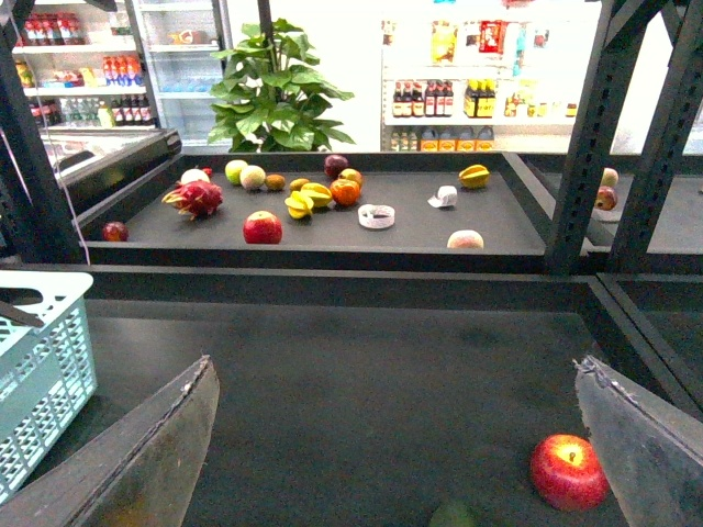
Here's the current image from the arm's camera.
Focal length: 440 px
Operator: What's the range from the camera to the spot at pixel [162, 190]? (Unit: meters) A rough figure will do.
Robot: I'd estimate 1.42 meters.
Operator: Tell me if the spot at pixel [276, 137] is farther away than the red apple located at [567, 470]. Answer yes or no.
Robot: yes
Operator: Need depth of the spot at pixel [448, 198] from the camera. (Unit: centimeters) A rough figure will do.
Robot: Roughly 126 centimeters.
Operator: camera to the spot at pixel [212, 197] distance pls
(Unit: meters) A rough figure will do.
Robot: Around 1.25 meters.
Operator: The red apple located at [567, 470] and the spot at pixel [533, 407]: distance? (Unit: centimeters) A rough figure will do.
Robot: About 16 centimeters apart.
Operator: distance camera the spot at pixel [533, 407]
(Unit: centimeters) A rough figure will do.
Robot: Estimated at 64 centimeters.
